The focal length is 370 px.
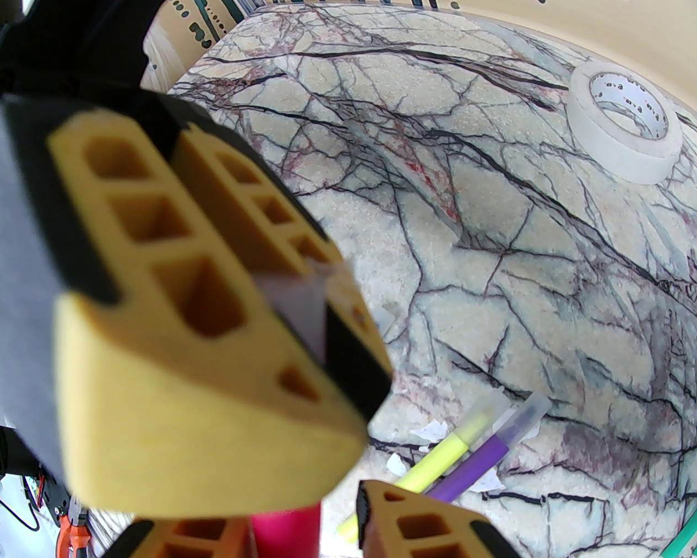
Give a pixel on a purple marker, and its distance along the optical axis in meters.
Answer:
(481, 455), 0.181 meters

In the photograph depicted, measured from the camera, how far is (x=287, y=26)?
1.419 ft

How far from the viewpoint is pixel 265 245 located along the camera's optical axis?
2.28 inches

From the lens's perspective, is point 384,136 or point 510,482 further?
point 384,136

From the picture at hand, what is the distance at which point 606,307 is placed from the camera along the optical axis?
0.638 feet

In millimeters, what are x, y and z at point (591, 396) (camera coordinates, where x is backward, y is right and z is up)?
(-179, 152, -71)

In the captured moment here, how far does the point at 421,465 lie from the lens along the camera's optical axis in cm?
19.0

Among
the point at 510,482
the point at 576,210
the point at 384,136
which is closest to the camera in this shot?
the point at 510,482

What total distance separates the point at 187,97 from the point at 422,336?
447mm

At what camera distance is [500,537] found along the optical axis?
0.054 metres

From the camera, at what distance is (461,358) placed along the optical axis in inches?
8.50

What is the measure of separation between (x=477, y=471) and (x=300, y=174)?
0.263 m

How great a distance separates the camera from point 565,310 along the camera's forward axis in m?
0.204

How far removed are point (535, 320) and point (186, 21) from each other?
67.6 centimetres

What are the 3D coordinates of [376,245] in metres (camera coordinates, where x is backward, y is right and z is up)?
(-0.262, 0.020, 0.024)

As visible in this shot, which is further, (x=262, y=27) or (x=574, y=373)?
(x=262, y=27)

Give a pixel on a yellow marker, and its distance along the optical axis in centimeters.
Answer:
(436, 455), 18.9 centimeters

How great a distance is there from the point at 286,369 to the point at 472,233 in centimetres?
22.6

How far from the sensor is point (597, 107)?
20.5cm

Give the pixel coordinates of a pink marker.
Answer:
[283,530]
